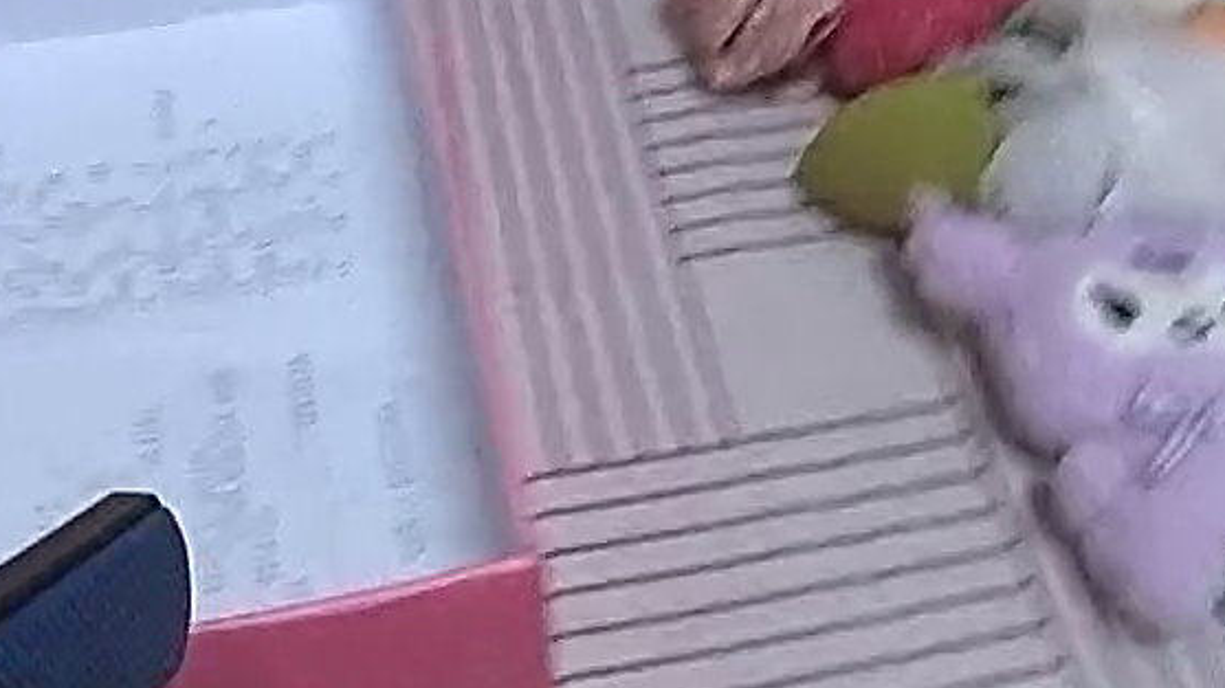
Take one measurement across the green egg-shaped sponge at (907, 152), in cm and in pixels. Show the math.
True span ≈ 5.3 cm
Opposite edges: (804, 193), (994, 118)
Span in the image = √((994 - 804)² + (193 - 118)²) = 204 px
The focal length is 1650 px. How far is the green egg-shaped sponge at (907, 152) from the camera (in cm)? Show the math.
Depth = focal length × true span / span in the image = 1650 × 5.3 / 204 = 42.9 cm
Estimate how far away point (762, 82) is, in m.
0.474
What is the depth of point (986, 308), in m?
0.375
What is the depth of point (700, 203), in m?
0.439
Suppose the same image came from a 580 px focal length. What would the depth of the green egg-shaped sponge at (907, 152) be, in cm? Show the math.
Depth = focal length × true span / span in the image = 580 × 5.3 / 204 = 15.1 cm
